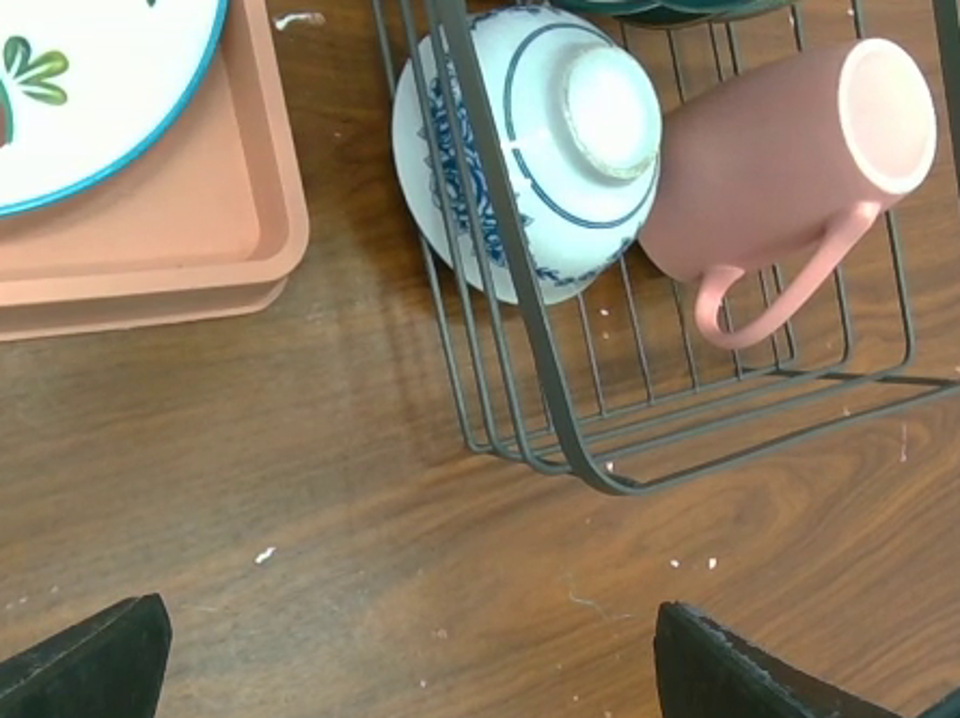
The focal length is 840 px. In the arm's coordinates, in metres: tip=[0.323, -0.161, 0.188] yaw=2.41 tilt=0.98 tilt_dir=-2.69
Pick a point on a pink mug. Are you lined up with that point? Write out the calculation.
Pink mug: at (792, 156)
Spot straight below the gripper: (184, 558)
Gap right in the image ≈ 0.199 m
Gap up in the image ≈ 0.151 m
Image right, in the arm's axes = (cos(yaw), sin(yaw)) = (cos(2.41), sin(2.41)) = (-0.744, 0.668)
Image up, in the arm's axes = (-sin(yaw), cos(yaw)) = (-0.668, -0.744)
Move = gap right · image right + gap up · image up = 0.199 · (-0.744, 0.668) + 0.151 · (-0.668, -0.744) = (-0.249, 0.021) m
Target = tip + move = (0.323, -0.161) + (-0.249, 0.021) = (0.074, -0.140) m
Length of the move = √((-0.249)² + 0.021²) = 0.250 m
Lined up (within 0.02 m)? 0.250 ≥ 0.02, so no
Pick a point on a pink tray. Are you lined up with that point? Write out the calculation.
Pink tray: at (193, 233)
Spot straight below the gripper: (184, 558)
Gap right in the image ≈ -0.003 m
Gap up in the image ≈ 0.111 m
Image right, in the arm's axes = (cos(yaw), sin(yaw)) = (cos(2.41), sin(2.41)) = (-0.744, 0.668)
Image up, in the arm's axes = (-sin(yaw), cos(yaw)) = (-0.668, -0.744)
Move = gap right · image right + gap up · image up = -0.003 · (-0.744, 0.668) + 0.111 · (-0.668, -0.744) = (-0.072, -0.085) m
Target = tip + move = (0.323, -0.161) + (-0.072, -0.085) = (0.251, -0.246) m
Length of the move = √((-0.072)² + (-0.085)²) = 0.111 m
Lined up (within 0.02 m)? 0.111 ≥ 0.02, so no
